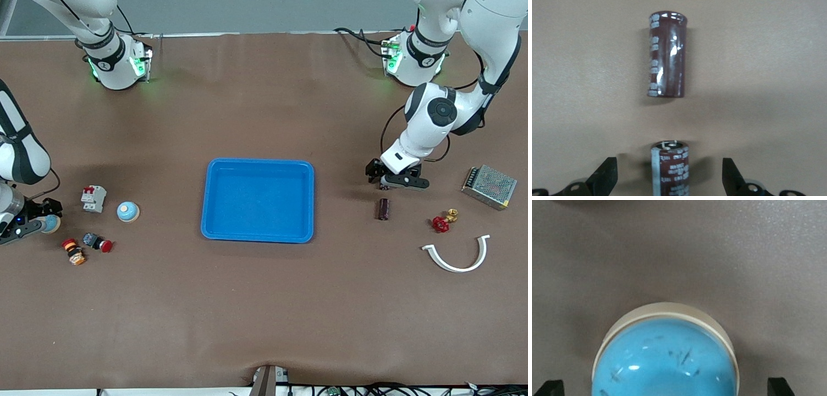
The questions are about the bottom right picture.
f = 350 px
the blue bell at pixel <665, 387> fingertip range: 4.5 cm.
